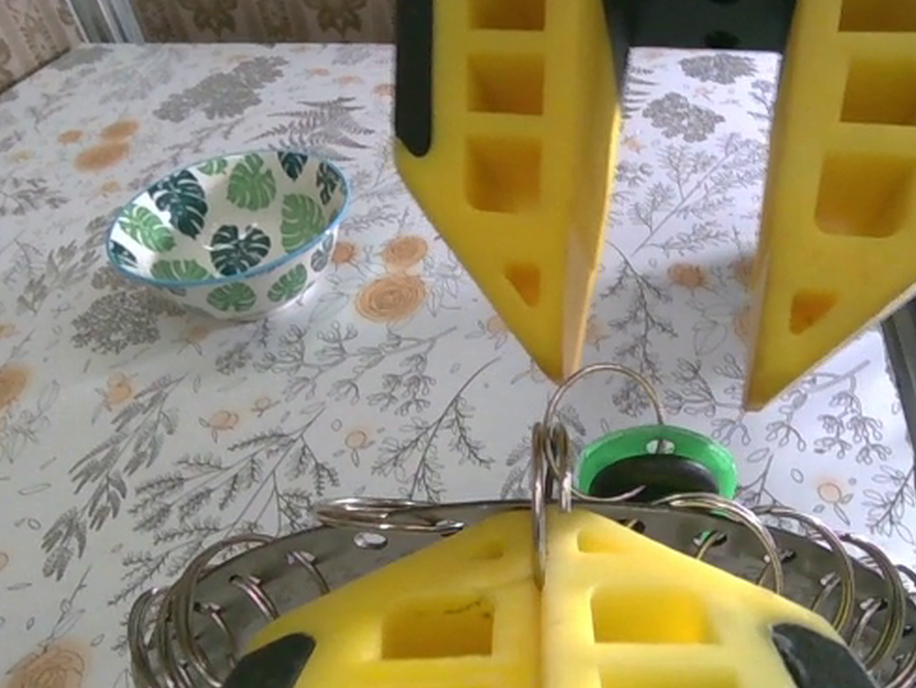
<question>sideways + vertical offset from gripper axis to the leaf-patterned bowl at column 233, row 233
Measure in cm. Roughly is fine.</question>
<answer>left: 18 centimetres and down: 9 centimetres</answer>
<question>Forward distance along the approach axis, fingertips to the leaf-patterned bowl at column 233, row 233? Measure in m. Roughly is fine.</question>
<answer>0.33 metres</answer>
